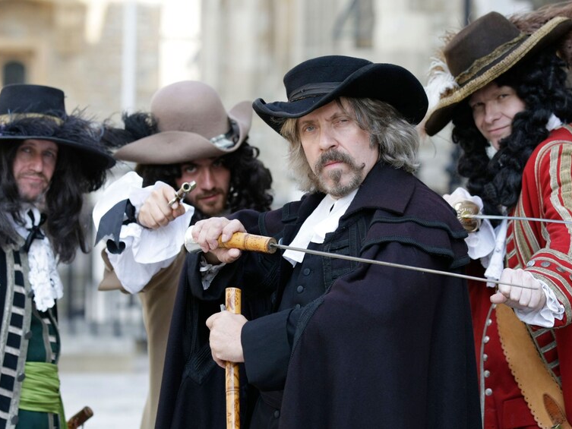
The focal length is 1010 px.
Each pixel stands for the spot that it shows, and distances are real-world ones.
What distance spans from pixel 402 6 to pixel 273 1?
4.50 m

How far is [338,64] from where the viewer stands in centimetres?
314

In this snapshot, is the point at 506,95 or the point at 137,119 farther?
the point at 137,119

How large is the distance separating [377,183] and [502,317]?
0.87 metres

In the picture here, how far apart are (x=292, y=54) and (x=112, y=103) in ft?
18.9

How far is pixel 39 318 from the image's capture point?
3.94 meters

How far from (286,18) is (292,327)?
11.4 m

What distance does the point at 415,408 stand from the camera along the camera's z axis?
281cm

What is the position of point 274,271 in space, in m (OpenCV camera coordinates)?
(-0.04, 0.19, 3.39)

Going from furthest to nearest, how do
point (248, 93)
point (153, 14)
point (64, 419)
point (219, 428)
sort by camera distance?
point (153, 14), point (248, 93), point (64, 419), point (219, 428)

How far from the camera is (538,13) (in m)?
3.91

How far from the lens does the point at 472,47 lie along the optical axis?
12.5 feet

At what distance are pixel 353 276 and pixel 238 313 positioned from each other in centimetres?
44

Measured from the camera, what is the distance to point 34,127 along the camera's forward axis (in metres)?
4.07

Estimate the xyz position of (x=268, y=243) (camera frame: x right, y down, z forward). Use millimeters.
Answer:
(-53, 87, 3043)

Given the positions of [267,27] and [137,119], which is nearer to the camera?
[137,119]

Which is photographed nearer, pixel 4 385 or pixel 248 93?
pixel 4 385

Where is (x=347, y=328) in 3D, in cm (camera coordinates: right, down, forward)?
(17, 32, 282)

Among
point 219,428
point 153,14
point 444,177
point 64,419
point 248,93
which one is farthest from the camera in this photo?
point 153,14

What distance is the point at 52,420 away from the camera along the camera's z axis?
12.8 feet

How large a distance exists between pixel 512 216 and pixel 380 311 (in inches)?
38.6

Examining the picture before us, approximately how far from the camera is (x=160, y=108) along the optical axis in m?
4.54

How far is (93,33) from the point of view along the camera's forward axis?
17745mm
